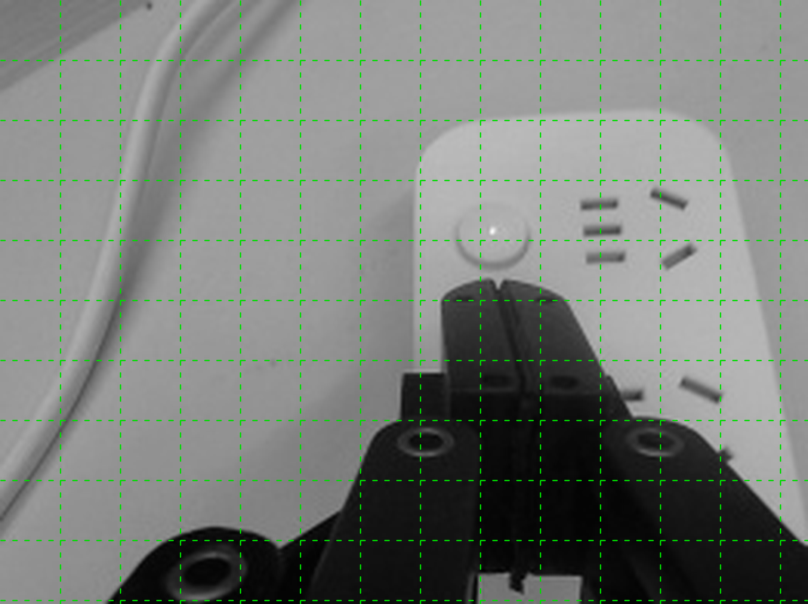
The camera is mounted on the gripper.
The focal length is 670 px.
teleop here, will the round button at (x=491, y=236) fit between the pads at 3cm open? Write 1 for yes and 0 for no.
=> 1
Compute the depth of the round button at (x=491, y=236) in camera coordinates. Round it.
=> Estimated at 14cm.
